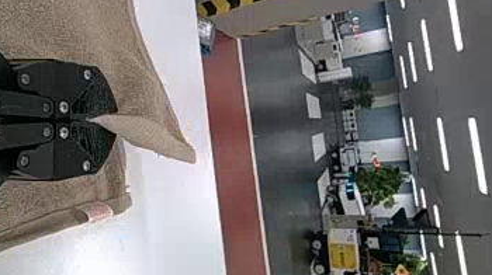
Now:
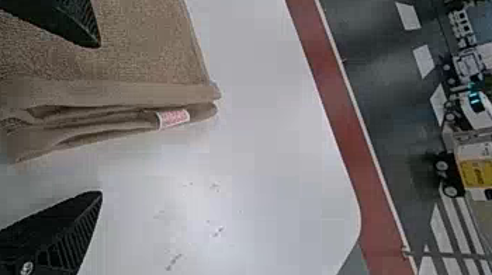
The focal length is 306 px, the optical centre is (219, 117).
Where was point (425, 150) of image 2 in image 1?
[306, 228]
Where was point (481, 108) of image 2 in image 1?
[353, 197]
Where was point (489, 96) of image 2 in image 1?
[360, 187]
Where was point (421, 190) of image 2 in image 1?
[296, 264]
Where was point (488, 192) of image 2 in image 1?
[346, 274]
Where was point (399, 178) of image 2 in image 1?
[280, 253]
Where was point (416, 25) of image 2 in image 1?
[318, 115]
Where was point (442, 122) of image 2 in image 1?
[323, 203]
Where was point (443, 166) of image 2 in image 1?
[318, 245]
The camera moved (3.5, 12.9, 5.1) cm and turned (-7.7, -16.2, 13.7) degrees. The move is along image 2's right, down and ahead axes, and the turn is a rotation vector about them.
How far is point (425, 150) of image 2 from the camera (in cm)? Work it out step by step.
Same point in image 1: (306, 228)
Lens distortion: small
Without the rotation = (306, 228) rotated by (7.7, 16.2, -13.7) degrees = (427, 159)
Disparity in y = 159 - 150 = 9 px, too small to triangulate
Depth by eye ≈ 425.4 cm
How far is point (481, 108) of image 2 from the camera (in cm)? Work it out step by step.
Same point in image 1: (353, 197)
Lens distortion: small
Without the rotation = (353, 197) rotated by (7.7, 16.2, -13.7) degrees = (483, 115)
Disparity in y = 115 - 108 = 7 px, too small to triangulate
Depth by eye ≈ 548.4 cm
